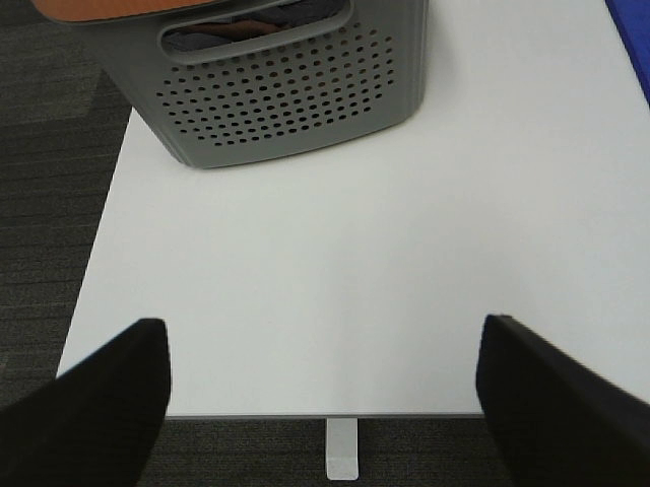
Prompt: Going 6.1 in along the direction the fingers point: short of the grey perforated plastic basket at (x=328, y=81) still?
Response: Yes.

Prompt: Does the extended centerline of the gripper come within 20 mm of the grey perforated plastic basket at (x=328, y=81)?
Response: No.

